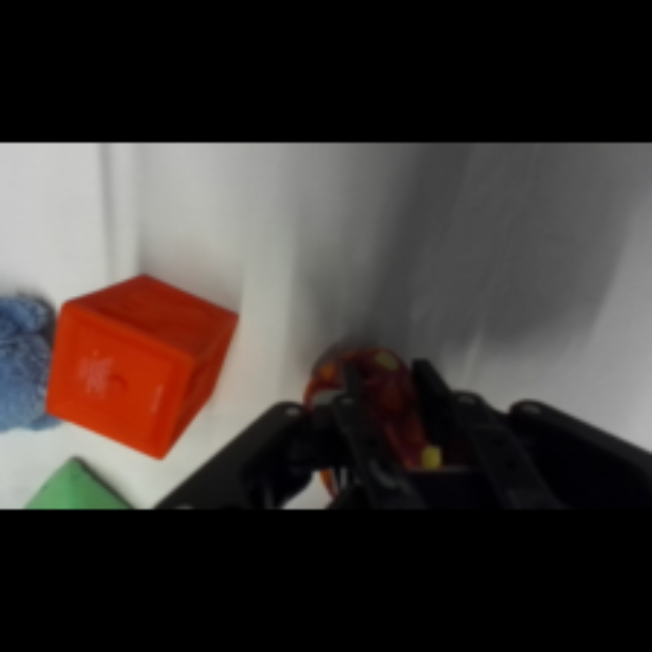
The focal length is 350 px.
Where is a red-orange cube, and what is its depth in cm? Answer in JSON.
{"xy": [138, 365], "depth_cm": 13.9}
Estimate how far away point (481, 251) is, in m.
0.156
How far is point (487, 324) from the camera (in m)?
0.165
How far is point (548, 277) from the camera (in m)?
0.155
